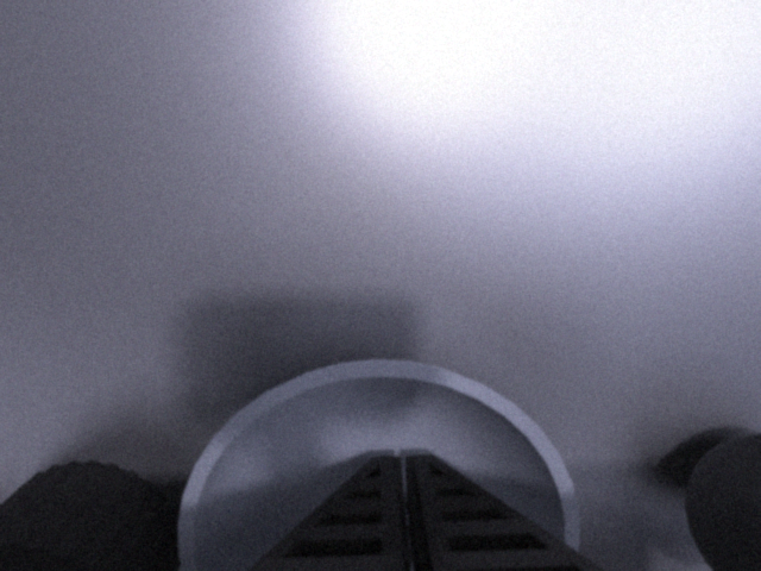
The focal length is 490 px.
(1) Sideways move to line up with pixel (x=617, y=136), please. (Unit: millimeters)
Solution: Roughly 45 mm to the right for pixel (x=617, y=136).
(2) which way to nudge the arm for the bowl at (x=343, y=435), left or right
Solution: Going by the photo, left.
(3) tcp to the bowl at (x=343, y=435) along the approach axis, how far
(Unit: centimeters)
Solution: 0.7 cm.
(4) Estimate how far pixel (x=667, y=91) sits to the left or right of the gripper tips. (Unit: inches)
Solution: 2.1 in to the right, roughly.
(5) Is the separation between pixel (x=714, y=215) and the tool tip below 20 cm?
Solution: Yes
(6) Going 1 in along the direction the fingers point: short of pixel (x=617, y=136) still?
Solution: No
